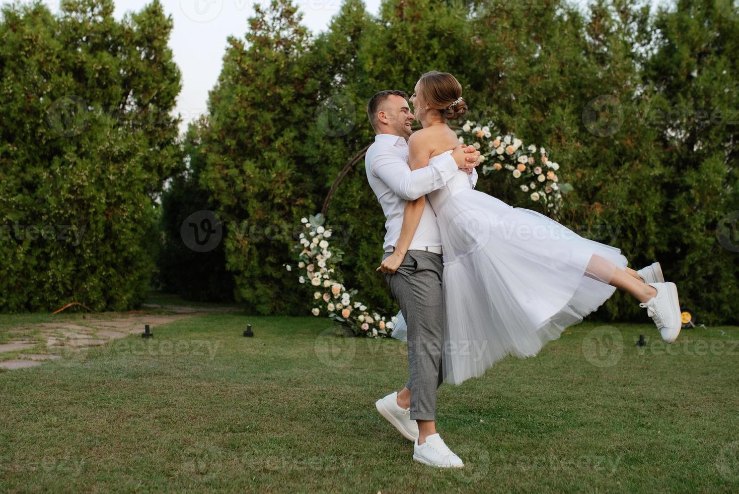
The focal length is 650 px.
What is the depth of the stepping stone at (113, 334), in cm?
734.8
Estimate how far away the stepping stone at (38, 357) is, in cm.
562.1
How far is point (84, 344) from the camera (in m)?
6.57
